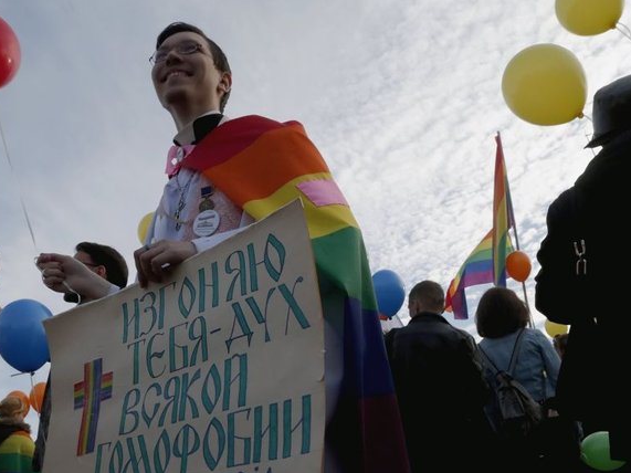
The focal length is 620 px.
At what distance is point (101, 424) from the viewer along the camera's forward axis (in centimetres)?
145

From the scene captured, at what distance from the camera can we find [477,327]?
4.41 m

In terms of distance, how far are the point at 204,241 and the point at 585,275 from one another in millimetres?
1086

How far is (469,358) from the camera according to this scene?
3821 millimetres

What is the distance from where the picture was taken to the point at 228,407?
1.24 metres

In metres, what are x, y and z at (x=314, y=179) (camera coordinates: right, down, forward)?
(0.00, -0.14, 1.58)

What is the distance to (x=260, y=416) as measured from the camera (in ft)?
3.87

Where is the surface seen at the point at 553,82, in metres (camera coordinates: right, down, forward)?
(1.57, -1.02, 4.33)

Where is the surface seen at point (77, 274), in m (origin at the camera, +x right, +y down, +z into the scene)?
(-0.66, 0.11, 1.68)

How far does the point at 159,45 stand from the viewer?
81.8 inches

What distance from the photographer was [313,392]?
3.67 ft

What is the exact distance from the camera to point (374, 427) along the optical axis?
50.9 inches

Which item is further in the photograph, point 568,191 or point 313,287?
point 568,191

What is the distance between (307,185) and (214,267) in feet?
1.10

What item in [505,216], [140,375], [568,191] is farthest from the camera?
[505,216]

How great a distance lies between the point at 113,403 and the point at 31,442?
3.42 metres

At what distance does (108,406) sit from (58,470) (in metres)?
0.23

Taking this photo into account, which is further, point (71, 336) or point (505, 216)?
point (505, 216)

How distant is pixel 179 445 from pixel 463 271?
29.4 feet

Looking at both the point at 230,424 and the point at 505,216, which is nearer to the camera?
the point at 230,424

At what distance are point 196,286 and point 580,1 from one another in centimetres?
469

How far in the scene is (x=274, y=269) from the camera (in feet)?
4.18

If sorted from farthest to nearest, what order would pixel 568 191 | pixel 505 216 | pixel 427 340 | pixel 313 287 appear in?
pixel 505 216 → pixel 427 340 → pixel 568 191 → pixel 313 287
